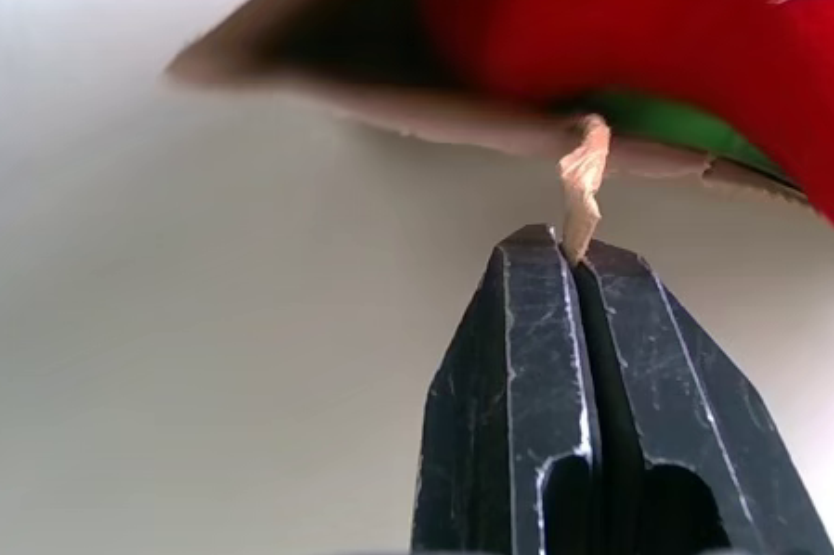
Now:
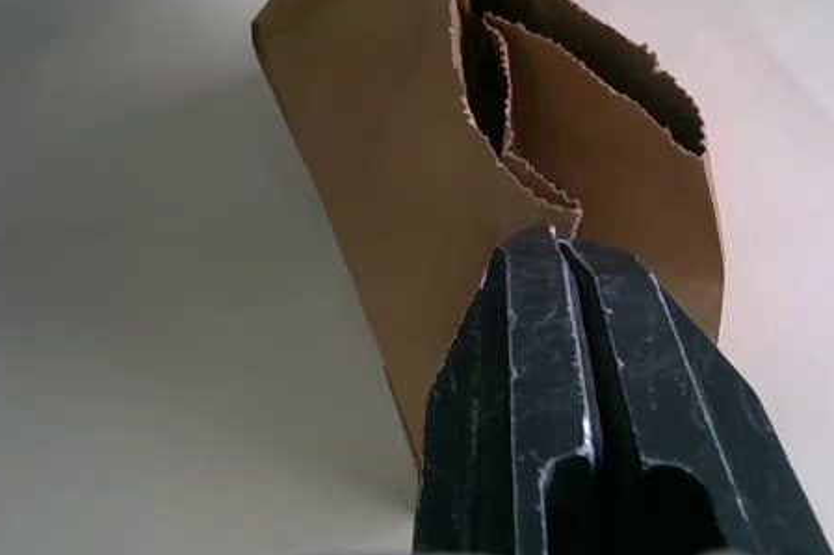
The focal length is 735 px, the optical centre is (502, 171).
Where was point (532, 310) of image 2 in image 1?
on the gripper
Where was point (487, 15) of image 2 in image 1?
moved
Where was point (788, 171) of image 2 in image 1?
hidden
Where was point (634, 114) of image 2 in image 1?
moved
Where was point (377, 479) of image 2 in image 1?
out of view
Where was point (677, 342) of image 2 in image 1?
on the gripper
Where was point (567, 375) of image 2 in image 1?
on the gripper
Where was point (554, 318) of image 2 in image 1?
on the gripper
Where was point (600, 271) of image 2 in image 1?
on the gripper
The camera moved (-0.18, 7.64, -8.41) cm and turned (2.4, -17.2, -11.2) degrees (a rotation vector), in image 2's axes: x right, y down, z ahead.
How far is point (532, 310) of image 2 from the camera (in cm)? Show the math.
In image 1: it moves with the camera, so can't triangulate
Estimated depth ≈ 7.1 cm
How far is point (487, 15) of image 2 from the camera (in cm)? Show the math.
In image 1: it moved, so can't triangulate
Estimated depth ≈ 13.0 cm
